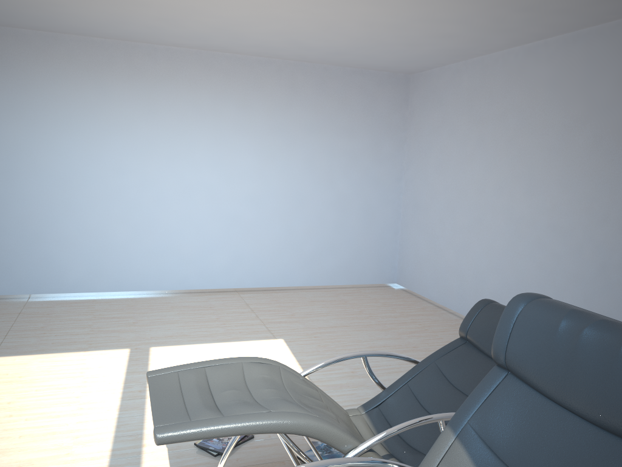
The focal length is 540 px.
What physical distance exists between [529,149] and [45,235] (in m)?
5.26

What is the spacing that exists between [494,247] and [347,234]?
2.19 m

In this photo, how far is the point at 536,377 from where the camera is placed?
71.2 inches

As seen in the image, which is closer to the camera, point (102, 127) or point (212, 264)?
point (102, 127)

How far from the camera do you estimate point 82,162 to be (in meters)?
6.11

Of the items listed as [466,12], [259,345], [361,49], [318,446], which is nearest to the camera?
[318,446]

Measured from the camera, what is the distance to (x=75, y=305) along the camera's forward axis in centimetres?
592

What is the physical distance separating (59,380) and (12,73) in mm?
3572

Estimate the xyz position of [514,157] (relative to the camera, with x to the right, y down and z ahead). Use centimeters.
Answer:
(204, -76, 540)

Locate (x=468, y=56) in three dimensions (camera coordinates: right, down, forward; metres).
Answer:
(1.73, -1.95, 5.94)

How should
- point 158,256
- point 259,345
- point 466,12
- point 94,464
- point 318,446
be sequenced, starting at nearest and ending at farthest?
1. point 94,464
2. point 318,446
3. point 466,12
4. point 259,345
5. point 158,256

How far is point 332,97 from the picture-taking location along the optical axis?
699 cm

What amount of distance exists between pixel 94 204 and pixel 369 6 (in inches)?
151

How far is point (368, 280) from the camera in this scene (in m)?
7.54

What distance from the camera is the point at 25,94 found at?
583 centimetres

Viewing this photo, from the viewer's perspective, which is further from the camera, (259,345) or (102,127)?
(102,127)

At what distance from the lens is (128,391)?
3.86 meters

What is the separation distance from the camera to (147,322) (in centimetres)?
545

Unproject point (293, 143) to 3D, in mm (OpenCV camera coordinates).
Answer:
(-230, -1148, 6901)

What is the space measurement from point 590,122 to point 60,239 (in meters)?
5.55

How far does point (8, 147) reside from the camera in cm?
585

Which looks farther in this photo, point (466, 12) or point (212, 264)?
point (212, 264)

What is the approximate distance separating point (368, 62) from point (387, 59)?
0.32 meters
